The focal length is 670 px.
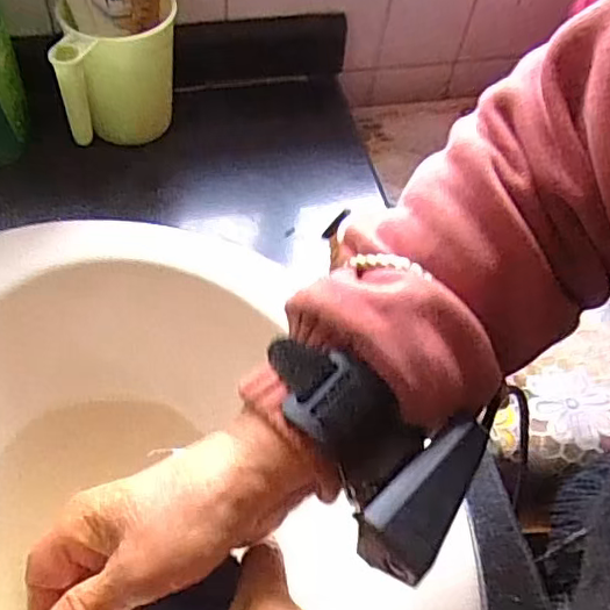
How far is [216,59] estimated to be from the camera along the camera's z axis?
61.0cm

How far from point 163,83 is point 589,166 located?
35.1 centimetres

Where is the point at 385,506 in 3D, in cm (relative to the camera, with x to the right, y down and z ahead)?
(3.1, 7.8, 25.7)

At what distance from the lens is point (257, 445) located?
0.26 m

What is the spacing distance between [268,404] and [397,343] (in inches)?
2.18

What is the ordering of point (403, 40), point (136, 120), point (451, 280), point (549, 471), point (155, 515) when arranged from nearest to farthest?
point (155, 515), point (451, 280), point (549, 471), point (136, 120), point (403, 40)

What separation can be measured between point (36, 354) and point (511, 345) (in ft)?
1.10

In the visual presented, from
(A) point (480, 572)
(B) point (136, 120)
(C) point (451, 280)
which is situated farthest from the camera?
(B) point (136, 120)

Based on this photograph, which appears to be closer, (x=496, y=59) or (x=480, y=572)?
(x=480, y=572)

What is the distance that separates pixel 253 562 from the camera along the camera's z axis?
0.926 ft

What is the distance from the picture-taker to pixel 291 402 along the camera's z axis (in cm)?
26.0

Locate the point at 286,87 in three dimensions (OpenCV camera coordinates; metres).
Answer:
(-0.020, -0.197, 0.631)

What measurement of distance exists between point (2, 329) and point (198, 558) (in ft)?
0.93

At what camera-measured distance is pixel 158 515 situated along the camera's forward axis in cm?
24.1

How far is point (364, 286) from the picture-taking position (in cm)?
27.5

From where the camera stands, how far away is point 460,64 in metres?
0.68

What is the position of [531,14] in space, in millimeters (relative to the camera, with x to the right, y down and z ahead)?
(203, -262, 659)

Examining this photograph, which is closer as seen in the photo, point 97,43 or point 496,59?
point 97,43

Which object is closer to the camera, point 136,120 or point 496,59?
point 136,120

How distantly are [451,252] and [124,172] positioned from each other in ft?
1.21

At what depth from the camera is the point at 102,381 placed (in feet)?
1.65

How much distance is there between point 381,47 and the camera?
0.65 meters

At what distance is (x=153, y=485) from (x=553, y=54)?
0.739 ft
